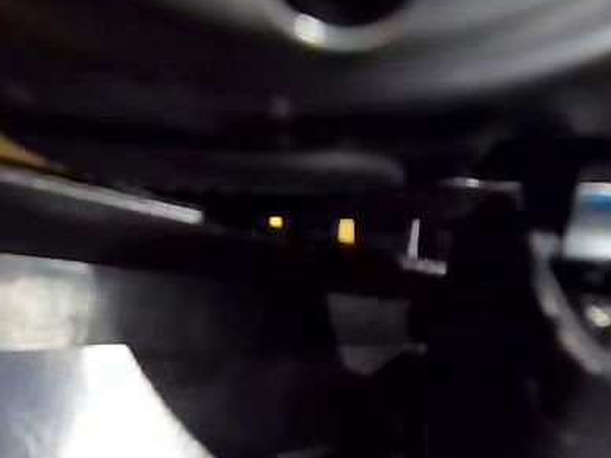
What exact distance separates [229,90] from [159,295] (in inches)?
2.19

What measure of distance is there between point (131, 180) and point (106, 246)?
2.9cm

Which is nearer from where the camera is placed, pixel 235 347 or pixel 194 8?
pixel 194 8

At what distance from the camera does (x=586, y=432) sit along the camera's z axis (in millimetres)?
46

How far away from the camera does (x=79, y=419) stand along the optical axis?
8.9 cm

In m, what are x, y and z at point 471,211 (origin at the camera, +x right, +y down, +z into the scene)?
(0.024, -0.002, 0.069)

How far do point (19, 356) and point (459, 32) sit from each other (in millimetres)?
86

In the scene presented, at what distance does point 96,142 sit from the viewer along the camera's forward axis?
0.058 metres

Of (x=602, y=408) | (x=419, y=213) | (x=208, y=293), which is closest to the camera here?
(x=602, y=408)

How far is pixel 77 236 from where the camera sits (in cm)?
8.6

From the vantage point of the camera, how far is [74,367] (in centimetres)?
8.9

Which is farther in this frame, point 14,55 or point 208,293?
point 208,293

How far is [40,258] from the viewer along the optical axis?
88mm

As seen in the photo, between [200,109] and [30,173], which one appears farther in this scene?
[30,173]

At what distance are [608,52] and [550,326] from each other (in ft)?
0.088

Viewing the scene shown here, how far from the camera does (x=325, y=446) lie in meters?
0.106

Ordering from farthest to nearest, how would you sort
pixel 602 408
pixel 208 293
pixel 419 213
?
pixel 208 293, pixel 419 213, pixel 602 408

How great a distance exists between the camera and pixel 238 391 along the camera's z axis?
0.327ft

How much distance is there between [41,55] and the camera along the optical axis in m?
0.052

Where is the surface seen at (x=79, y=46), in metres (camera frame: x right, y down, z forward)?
(-0.021, -0.017, 0.051)

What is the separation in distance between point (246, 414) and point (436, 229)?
5.8 centimetres

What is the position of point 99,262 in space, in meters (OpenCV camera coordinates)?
(-0.038, 0.007, 0.091)

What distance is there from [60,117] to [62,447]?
6.4 cm
